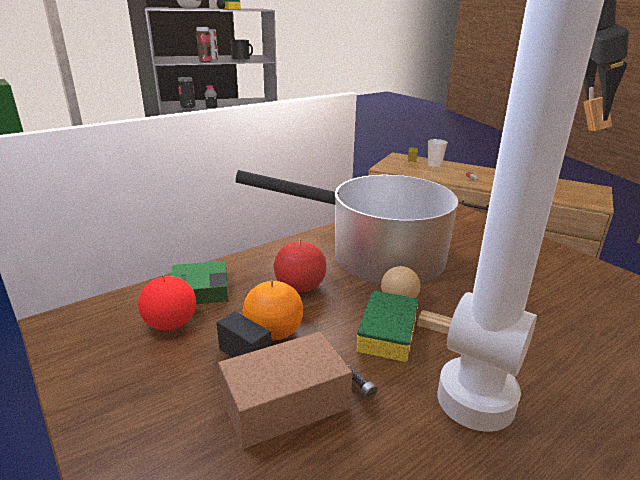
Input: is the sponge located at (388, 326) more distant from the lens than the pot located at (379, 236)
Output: no
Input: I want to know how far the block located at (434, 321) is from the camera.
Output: about 63 cm
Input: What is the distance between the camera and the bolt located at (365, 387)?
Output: about 52 cm
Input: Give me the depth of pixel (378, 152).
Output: about 398 cm
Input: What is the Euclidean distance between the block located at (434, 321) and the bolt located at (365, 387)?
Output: about 16 cm
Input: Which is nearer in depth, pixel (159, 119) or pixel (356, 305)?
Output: pixel (356, 305)
